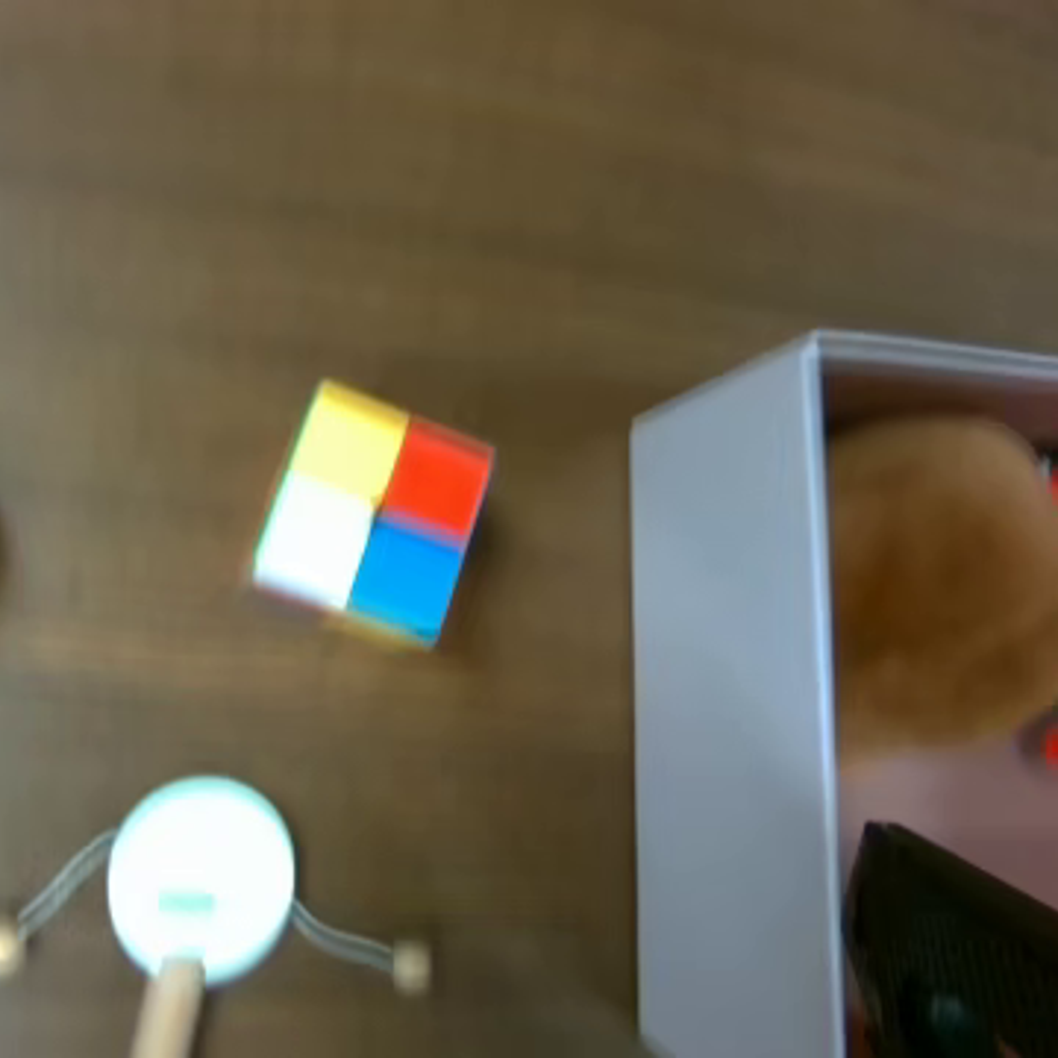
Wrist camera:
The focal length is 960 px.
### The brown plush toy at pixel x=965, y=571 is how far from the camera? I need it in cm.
~24.5cm

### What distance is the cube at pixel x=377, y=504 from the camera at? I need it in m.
~0.240m

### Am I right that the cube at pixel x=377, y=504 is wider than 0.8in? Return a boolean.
true

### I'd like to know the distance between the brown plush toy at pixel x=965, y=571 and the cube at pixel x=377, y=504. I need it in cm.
~15.3cm

